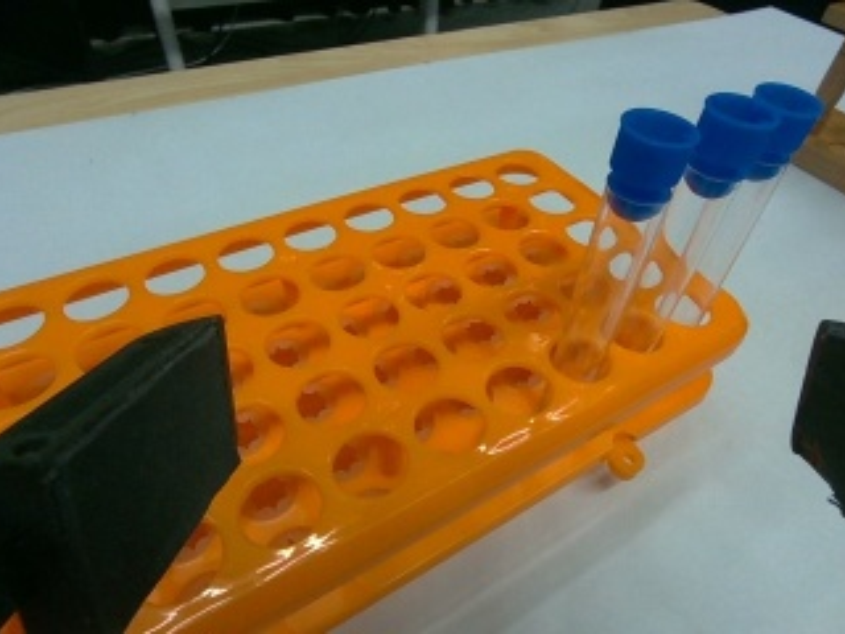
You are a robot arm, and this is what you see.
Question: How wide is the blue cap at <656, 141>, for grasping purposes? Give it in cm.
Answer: It's about 1.5 cm across.

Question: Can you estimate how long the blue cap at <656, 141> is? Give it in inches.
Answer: About 0.9 in.

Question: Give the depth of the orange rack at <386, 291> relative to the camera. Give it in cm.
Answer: It's about 18.0 cm away.

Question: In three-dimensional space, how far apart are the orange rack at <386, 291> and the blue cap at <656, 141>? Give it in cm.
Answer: About 9.5 cm apart.

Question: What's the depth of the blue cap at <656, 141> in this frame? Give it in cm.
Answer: It's about 11.4 cm away.

